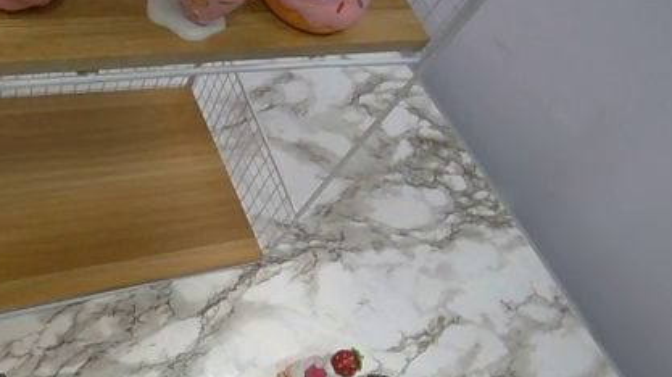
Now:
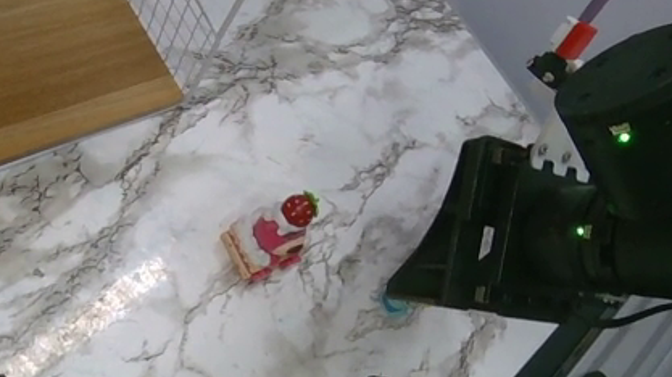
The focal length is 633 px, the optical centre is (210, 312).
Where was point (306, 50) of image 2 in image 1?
[372, 230]
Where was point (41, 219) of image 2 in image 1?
[131, 339]
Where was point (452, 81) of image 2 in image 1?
[499, 270]
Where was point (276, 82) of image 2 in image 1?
[342, 253]
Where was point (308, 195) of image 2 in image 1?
[354, 351]
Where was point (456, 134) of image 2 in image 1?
[499, 316]
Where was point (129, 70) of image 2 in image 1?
[222, 230]
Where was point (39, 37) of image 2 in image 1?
[155, 197]
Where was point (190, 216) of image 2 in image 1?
[254, 354]
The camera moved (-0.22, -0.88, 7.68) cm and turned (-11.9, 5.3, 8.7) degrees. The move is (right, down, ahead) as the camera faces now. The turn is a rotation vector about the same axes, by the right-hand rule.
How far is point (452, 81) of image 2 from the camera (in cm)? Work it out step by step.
Match in image 1: (499, 270)
Lens distortion: small
Corrected for the turn = (499, 270) rotated by (11.9, -5.3, -8.7) degrees = (422, 99)
Parallax in x = 422 - 452 = -30 px
Pixels from centre = 422 - 210 = 212 px
Depth = (focal length * move right - pixels from centre * move ahead) / parallax = (633 * (-0.22) - 212 * 7.68) / (-30) = (-139.26 - 1628.16) / (-30) = -1767.42 / (-30) = 58.9 cm
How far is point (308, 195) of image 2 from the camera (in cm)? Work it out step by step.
Match in image 1: (354, 351)
Lens distortion: small
Corrected for the turn = (354, 351) rotated by (11.9, -5.3, -8.7) degrees = (289, 202)
Parallax in x = 289 - 308 = -19 px
Pixels from centre = 289 - 210 = 79 px
Depth = (focal length * move right - pixels from centre * move ahead) / parallax = (633 * (-0.22) - 79 * 7.68) / (-19) = (-139.26 - 606.72) / (-19) = -745.98 / (-19) = 39.3 cm
